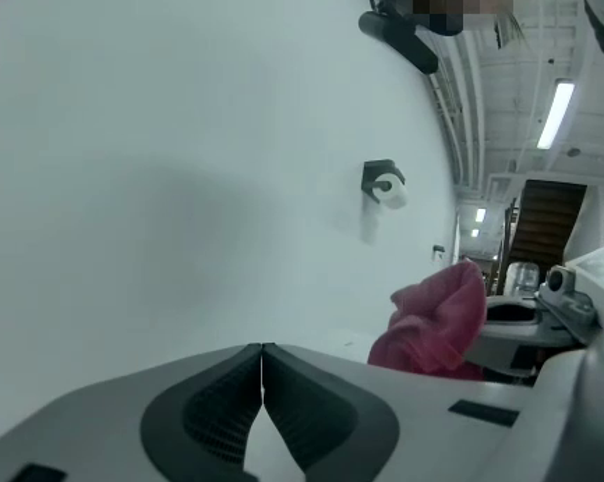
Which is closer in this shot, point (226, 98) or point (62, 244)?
point (62, 244)

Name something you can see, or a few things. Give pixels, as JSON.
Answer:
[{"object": "pink cloth", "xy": [434, 321]}]

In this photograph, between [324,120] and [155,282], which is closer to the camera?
[155,282]

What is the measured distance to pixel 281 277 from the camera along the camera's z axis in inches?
18.06

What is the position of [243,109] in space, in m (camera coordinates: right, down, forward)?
(-0.100, -0.246, 0.341)

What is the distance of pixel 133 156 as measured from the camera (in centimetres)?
21.9

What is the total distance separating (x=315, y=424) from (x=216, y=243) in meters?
0.314

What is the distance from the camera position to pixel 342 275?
66.5 centimetres

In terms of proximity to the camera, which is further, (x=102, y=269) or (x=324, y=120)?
(x=324, y=120)

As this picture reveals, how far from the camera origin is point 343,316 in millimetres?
712

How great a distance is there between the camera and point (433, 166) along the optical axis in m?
1.747

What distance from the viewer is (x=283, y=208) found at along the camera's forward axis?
44.5 cm

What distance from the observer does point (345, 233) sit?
2.130 ft

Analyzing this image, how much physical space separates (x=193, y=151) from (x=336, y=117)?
1.474ft

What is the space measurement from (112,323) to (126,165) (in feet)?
0.755

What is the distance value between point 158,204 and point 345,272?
1.845ft

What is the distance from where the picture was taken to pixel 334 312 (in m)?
0.655

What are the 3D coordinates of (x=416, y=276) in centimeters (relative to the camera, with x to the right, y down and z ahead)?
(86.3, 26.2, 153.6)
